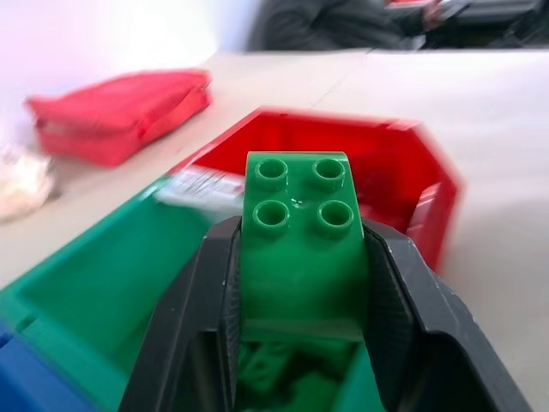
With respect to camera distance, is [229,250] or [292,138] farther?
[292,138]

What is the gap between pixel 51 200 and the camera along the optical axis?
40.3cm

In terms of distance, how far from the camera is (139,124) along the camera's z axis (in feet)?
1.38

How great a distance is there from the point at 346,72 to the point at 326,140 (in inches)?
16.24

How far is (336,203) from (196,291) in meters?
0.04

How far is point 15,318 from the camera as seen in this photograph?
0.15 m

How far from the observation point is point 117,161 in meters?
0.44

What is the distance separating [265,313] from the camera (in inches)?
3.07

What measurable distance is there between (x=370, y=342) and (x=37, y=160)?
15.47 inches

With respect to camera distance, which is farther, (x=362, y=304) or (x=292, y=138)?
(x=292, y=138)

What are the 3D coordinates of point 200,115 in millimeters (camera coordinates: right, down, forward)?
(-121, -153, 557)

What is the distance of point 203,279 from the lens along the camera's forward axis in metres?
0.06

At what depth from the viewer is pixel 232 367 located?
62 millimetres

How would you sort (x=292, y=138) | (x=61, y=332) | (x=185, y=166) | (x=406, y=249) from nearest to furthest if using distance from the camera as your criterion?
(x=406, y=249)
(x=61, y=332)
(x=185, y=166)
(x=292, y=138)

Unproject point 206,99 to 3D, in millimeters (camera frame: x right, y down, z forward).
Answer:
(-110, -177, 551)

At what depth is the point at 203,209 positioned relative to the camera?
0.672ft

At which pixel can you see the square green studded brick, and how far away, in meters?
[298,249], 0.080 meters

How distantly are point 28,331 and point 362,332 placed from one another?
0.14m
